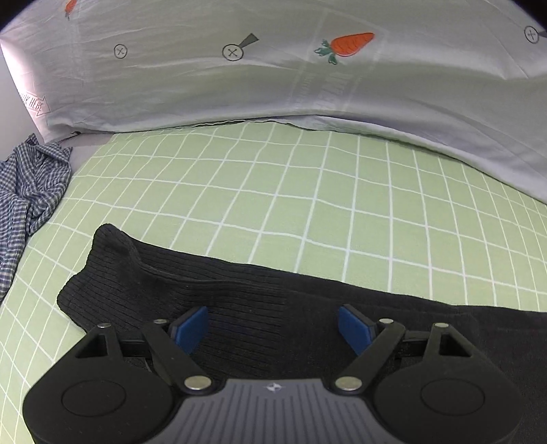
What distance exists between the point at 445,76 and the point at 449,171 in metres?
0.127

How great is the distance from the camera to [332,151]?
0.283m

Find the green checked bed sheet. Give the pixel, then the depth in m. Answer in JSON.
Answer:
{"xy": [308, 205], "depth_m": 0.237}

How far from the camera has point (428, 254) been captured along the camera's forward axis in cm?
19.9

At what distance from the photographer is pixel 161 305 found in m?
0.172

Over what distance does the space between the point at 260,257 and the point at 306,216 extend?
0.059 m

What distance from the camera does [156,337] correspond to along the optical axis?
84 mm

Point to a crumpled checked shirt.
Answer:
(31, 198)

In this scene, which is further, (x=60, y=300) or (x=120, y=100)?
(x=120, y=100)

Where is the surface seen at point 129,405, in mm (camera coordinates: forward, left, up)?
(46, 35, -38)

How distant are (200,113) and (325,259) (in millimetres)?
297

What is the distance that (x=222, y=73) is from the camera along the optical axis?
280mm

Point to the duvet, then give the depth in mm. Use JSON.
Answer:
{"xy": [274, 85], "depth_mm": 286}

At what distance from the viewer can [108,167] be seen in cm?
31.1

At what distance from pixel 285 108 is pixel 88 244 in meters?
0.305

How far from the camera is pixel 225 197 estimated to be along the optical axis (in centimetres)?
25.1

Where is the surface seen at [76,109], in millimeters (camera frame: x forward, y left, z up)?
(385, 449, 316)

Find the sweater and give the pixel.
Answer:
(239, 294)

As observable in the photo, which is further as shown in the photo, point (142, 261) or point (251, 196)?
point (251, 196)

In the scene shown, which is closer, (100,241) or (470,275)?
(470,275)

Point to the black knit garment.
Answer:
(260, 301)

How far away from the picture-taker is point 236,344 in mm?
153
